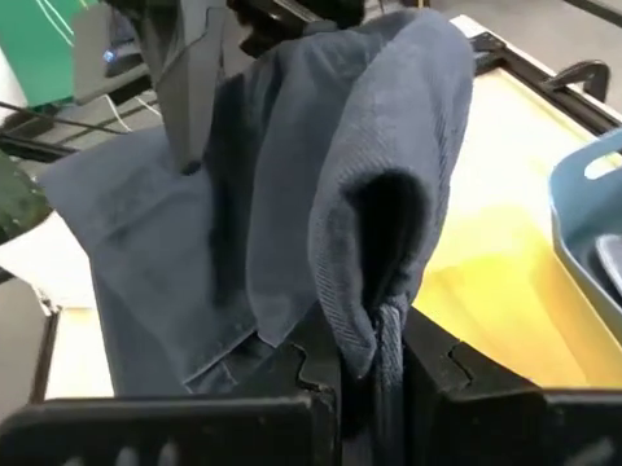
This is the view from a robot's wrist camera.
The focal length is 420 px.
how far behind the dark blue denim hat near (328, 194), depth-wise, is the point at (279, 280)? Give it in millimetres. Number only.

63

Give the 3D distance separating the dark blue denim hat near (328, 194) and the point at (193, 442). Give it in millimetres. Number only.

54

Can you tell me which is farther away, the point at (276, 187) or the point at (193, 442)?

point at (276, 187)

